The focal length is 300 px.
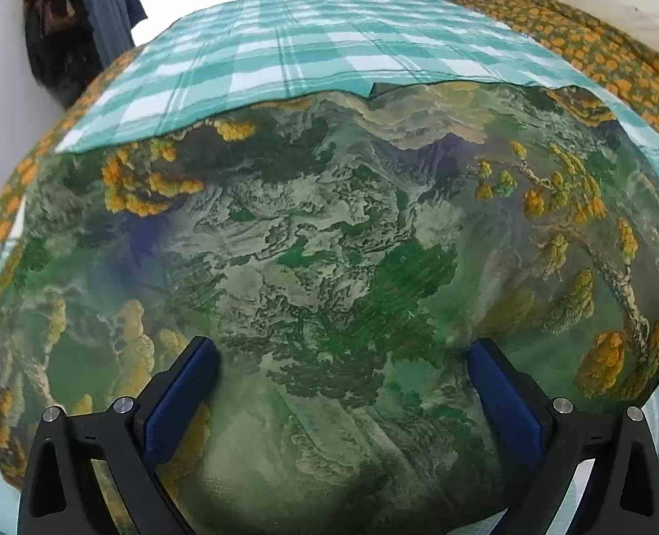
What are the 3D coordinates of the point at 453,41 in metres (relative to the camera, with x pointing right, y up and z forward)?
(0.253, 0.468, 0.454)

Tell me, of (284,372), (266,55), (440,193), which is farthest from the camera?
(266,55)

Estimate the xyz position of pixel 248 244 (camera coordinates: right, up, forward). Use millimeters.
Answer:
(-37, 11, 135)

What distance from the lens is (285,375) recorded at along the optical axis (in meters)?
0.109

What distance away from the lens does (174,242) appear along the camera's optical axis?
138 mm

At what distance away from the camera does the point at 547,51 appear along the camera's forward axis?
49.7cm

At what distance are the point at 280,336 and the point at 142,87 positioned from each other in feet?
1.735

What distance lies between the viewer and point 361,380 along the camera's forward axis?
0.108 meters

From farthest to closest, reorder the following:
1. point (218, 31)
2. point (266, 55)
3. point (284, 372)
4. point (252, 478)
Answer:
point (218, 31), point (266, 55), point (284, 372), point (252, 478)

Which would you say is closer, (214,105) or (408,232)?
(408,232)

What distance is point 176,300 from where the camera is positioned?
0.123 meters

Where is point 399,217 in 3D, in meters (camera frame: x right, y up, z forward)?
(0.033, 0.024, 0.139)

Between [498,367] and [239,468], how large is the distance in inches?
3.83

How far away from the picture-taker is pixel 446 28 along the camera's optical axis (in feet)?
1.683

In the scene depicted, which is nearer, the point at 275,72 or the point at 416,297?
the point at 416,297

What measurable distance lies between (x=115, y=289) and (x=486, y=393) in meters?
0.171

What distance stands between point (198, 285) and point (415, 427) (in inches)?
4.24

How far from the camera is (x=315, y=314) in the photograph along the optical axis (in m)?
0.121

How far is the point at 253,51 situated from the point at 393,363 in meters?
0.529

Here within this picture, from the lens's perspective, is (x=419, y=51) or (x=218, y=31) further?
(x=218, y=31)

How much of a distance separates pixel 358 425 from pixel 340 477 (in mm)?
21

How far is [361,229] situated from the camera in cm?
13.7

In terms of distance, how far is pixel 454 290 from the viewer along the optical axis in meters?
0.124
